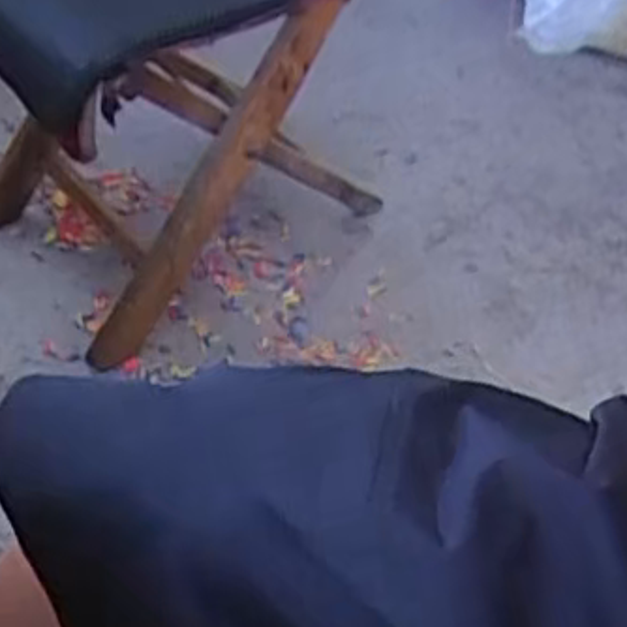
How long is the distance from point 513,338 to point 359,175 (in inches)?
11.96

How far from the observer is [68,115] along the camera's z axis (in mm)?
1022

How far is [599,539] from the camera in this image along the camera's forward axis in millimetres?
431

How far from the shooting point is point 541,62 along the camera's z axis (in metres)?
1.527

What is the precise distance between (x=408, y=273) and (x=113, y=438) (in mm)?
818

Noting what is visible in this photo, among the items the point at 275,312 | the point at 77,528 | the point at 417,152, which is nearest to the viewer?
the point at 77,528

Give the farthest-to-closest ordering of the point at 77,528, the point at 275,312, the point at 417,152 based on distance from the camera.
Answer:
1. the point at 417,152
2. the point at 275,312
3. the point at 77,528

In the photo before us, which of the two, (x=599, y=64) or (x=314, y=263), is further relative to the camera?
(x=599, y=64)

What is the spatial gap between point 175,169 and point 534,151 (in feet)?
1.510

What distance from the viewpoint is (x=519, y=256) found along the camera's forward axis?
1.296 meters

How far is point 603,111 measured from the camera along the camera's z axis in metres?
1.475

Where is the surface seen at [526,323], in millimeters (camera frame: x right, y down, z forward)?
(232, 11, 1229)

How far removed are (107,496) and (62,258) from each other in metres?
0.870

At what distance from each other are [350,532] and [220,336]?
799mm

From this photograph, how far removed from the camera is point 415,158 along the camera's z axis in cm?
141.4

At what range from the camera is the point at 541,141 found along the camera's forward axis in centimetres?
143.9

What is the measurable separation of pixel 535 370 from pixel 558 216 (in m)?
0.258

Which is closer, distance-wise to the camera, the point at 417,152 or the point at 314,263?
the point at 314,263

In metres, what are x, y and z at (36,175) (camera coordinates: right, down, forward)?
(-0.327, -0.163, 1.320)

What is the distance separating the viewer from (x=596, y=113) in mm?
1473

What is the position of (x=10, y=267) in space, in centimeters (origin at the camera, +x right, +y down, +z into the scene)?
(-35.8, -5.4, 131.7)

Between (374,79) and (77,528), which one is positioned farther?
(374,79)

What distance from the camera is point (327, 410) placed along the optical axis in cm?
46.1
